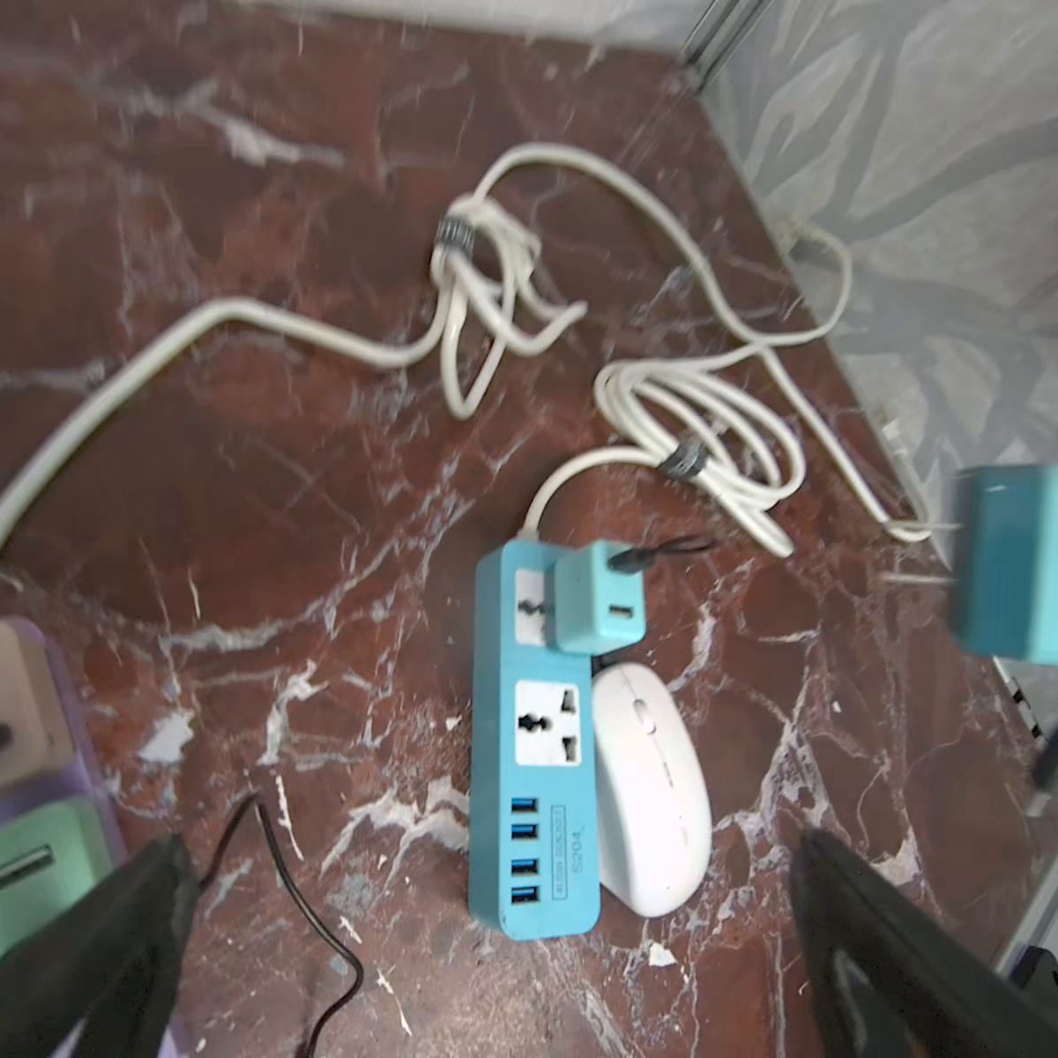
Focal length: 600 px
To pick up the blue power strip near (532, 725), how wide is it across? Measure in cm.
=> 5.5 cm
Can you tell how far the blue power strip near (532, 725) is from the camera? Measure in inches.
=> 10.7 in
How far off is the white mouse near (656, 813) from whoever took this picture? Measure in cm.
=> 27.6 cm
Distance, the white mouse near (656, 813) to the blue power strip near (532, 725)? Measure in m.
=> 0.070 m
